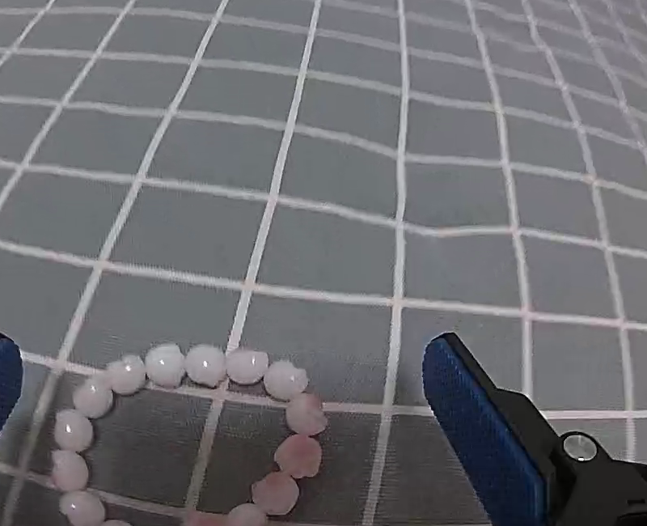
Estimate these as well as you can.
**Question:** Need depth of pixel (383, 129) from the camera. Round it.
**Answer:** 8 inches

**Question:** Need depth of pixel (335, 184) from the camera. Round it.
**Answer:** 7 inches

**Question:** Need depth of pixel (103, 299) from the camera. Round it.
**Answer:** 6 inches

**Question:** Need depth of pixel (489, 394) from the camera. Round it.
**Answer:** 4 inches

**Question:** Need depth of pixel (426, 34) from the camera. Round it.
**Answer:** 10 inches

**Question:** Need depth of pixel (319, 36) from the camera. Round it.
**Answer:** 9 inches

